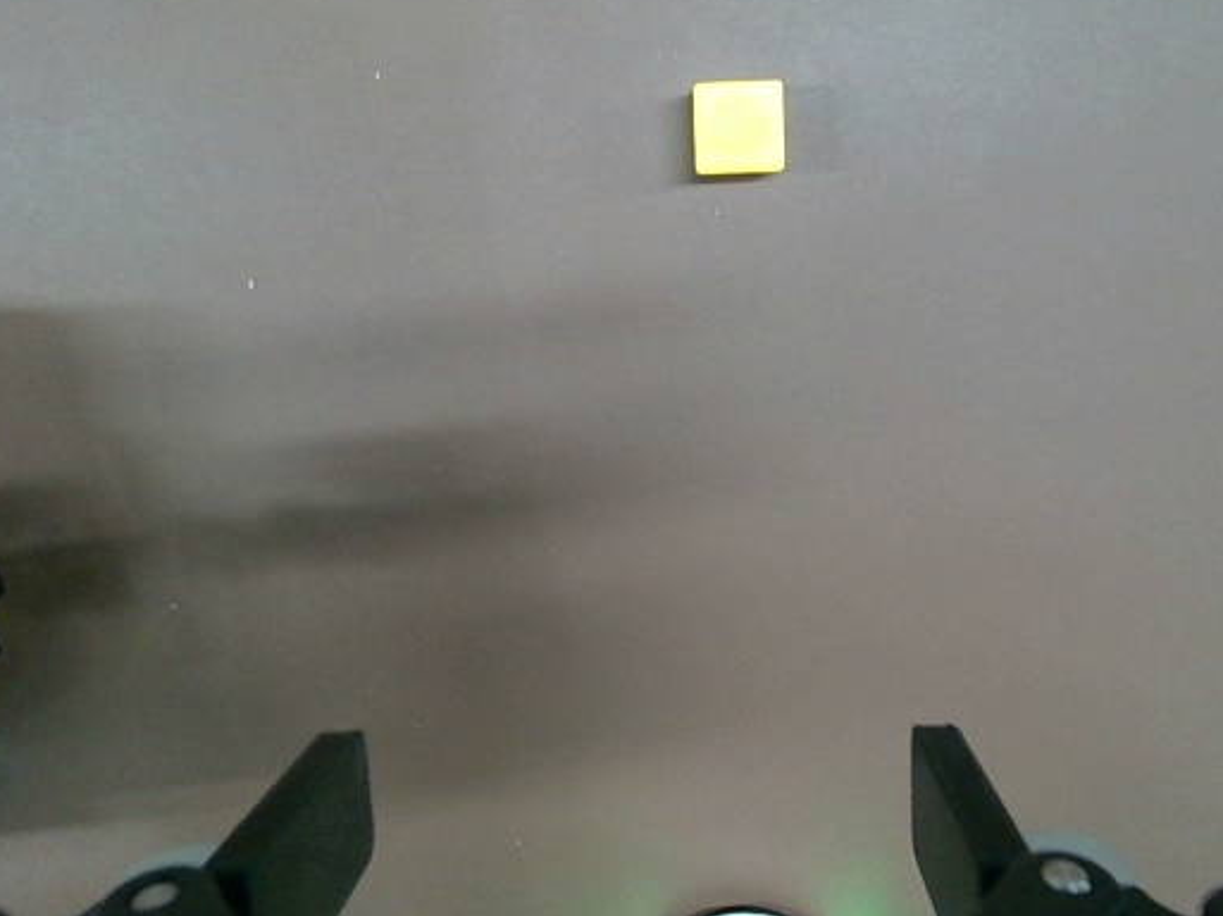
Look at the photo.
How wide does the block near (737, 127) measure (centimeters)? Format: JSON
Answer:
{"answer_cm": 5.3}
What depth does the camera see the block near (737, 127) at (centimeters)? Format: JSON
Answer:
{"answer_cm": 52.3}
